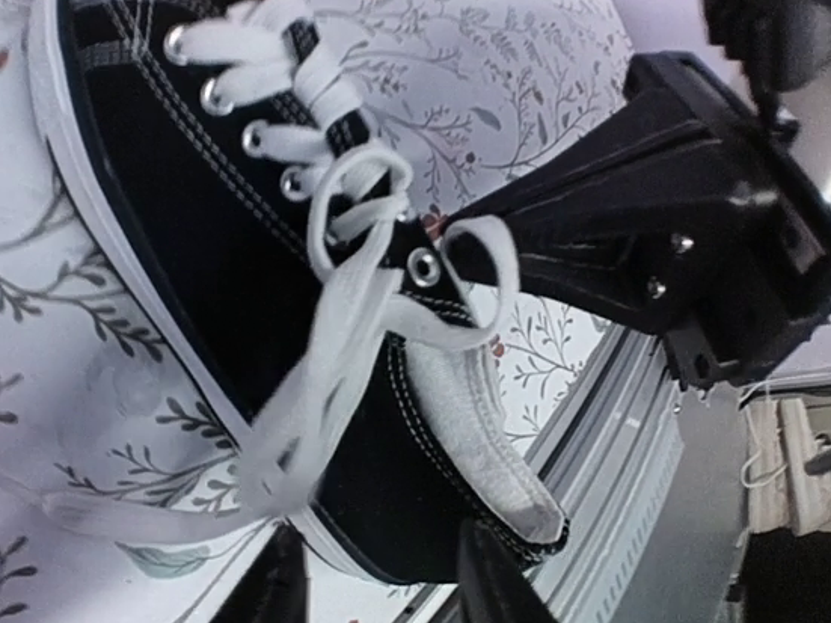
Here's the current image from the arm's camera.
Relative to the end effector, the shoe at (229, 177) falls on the left.
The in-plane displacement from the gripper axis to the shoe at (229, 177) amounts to 4 cm to the left and 6 cm up.
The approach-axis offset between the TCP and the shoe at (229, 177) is 6 cm.
